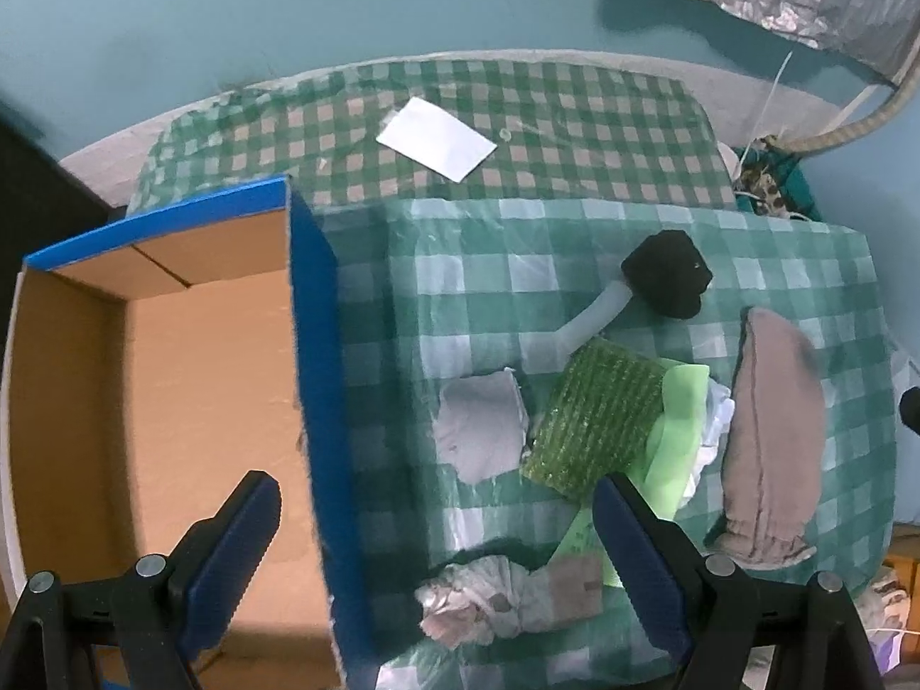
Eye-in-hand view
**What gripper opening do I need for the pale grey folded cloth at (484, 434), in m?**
Approx. 0.063 meters.

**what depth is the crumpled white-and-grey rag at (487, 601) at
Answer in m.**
Approx. 0.226 meters.

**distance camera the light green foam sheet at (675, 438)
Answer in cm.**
Approx. 24.3 centimeters.

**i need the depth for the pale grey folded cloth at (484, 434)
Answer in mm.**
Approx. 253 millimeters.

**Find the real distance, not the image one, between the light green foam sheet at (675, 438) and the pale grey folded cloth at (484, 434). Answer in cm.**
Approx. 12.5 centimeters.

